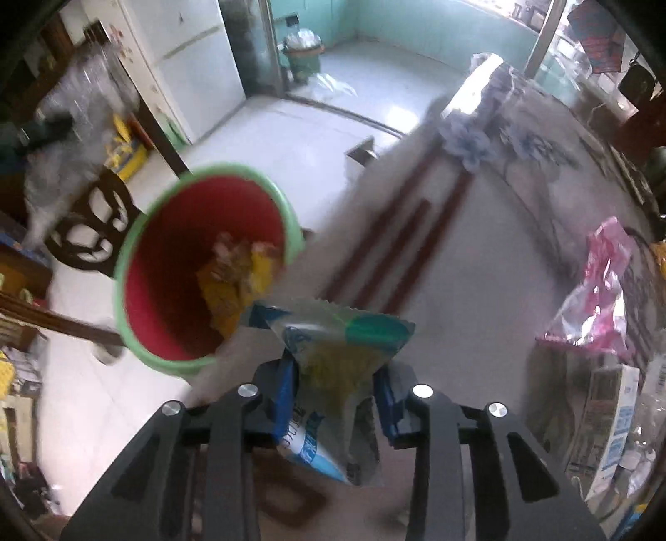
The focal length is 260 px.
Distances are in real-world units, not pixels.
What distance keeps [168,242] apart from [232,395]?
330mm

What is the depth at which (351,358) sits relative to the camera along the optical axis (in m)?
0.09

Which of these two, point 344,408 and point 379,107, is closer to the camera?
point 344,408

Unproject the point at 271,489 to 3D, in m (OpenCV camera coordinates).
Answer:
(-0.035, 0.116, 0.104)

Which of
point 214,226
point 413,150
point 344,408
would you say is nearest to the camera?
point 344,408

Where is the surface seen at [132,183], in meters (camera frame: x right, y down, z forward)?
(-1.260, -0.606, 1.138)

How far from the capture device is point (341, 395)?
0.09 m

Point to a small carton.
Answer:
(616, 429)

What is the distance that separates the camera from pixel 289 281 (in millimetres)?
144

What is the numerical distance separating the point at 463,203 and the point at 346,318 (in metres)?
0.13

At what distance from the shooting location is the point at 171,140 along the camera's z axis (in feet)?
3.59

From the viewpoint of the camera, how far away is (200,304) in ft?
1.29

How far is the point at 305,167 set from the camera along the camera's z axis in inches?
42.68

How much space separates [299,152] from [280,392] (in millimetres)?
1233

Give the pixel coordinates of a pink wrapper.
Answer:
(600, 291)

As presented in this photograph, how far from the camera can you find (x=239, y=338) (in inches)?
5.41

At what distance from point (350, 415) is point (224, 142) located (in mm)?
1487

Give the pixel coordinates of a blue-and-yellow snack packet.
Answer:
[337,354]

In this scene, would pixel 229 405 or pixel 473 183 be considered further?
pixel 473 183

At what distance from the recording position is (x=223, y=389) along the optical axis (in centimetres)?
12.3
